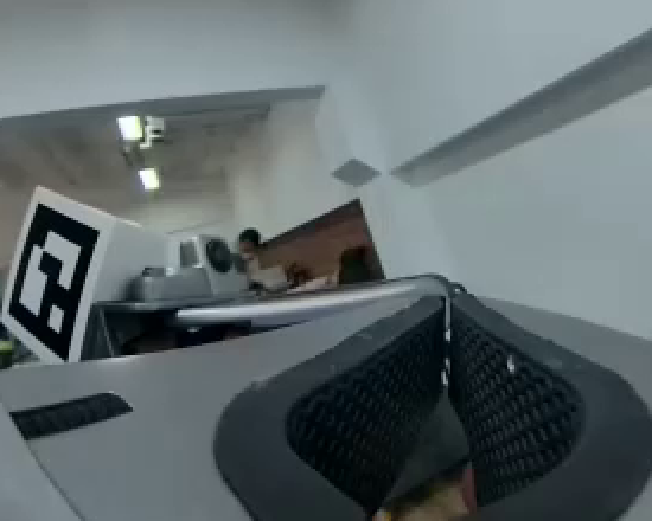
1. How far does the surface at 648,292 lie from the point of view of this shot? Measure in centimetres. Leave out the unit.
94.0
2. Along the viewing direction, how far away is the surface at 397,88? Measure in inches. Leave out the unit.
59.3
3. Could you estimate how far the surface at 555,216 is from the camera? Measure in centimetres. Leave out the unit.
116.2
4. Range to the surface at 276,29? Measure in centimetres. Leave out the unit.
171.9
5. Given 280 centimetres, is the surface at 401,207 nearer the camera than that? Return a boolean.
true
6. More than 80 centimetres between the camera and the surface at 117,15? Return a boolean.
true
